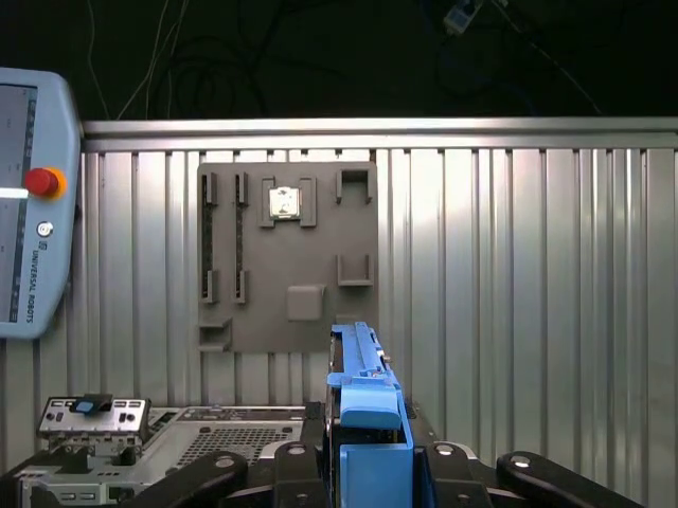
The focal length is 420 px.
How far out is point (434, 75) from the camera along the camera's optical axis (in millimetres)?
1330

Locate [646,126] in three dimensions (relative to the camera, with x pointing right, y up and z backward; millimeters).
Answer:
(364, 157, -489)

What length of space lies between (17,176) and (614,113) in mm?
1570

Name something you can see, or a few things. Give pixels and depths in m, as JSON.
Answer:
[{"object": "grey holder plate", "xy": [287, 259], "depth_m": 0.479}, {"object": "disk", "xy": [362, 395], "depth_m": 0.131}, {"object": "teach pendant", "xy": [27, 202], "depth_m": 0.455}]

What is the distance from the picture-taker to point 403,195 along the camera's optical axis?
0.490 meters

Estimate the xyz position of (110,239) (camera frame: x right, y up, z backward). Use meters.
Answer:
(-0.269, 0.023, -0.490)

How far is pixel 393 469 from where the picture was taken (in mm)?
118

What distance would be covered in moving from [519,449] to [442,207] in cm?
30.0

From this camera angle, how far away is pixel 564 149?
0.490m

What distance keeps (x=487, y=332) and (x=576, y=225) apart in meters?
0.165

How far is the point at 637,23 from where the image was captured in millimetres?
1328

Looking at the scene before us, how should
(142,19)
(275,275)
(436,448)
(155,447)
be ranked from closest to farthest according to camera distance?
1. (436,448)
2. (155,447)
3. (275,275)
4. (142,19)

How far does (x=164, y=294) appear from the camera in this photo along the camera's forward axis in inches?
19.30

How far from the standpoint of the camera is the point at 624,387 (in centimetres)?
49.2

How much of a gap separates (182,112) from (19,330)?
1047 millimetres

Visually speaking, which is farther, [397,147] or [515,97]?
[515,97]

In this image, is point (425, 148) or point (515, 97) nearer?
point (425, 148)

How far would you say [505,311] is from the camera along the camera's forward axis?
491mm
